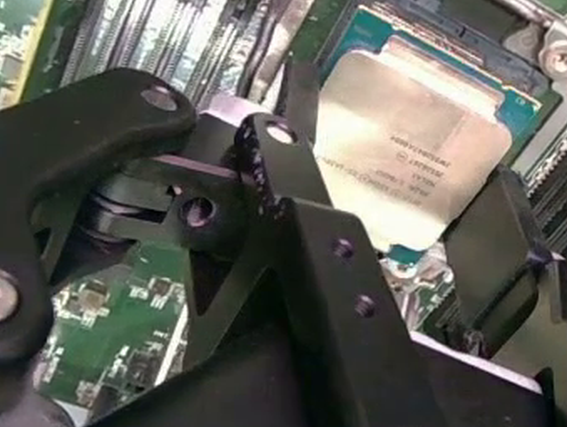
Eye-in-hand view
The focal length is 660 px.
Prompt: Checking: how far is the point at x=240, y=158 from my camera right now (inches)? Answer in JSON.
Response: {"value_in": 4.3}

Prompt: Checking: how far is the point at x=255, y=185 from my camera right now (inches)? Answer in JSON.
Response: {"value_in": 4.0}

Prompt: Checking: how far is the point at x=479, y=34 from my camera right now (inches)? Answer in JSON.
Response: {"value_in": 5.9}

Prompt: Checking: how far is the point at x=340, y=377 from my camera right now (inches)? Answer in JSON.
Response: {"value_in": 2.7}

